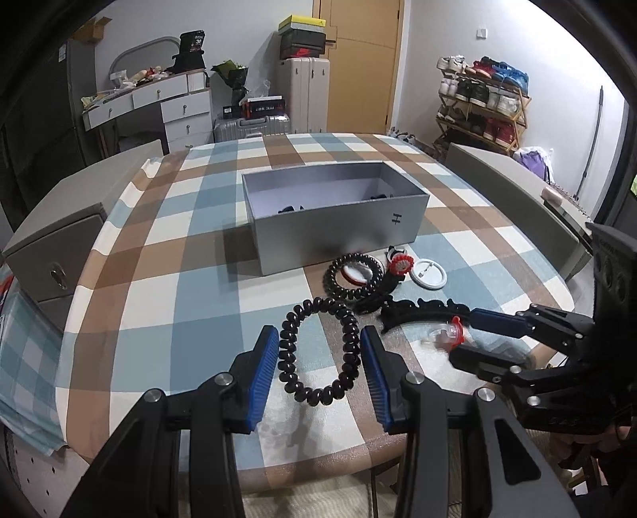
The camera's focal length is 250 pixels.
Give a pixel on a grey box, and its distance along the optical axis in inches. (334, 223), 8.4 in
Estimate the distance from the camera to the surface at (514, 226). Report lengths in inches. 13.3 in
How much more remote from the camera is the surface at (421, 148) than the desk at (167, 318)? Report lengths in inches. 62.4 in
